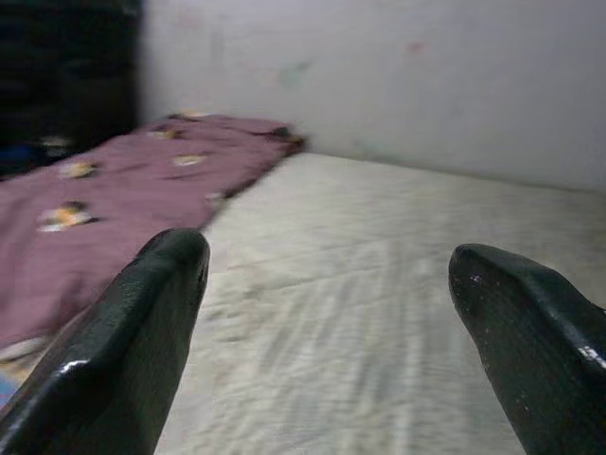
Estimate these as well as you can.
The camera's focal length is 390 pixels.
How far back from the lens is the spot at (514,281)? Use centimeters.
7.5 cm.
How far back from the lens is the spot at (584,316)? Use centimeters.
I'd estimate 6.3 cm.
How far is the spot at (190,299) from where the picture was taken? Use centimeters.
I'd estimate 8.8 cm.
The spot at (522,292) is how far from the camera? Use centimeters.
Around 7.2 cm.
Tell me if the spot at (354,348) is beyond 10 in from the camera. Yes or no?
Yes
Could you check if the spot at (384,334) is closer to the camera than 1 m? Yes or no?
Yes
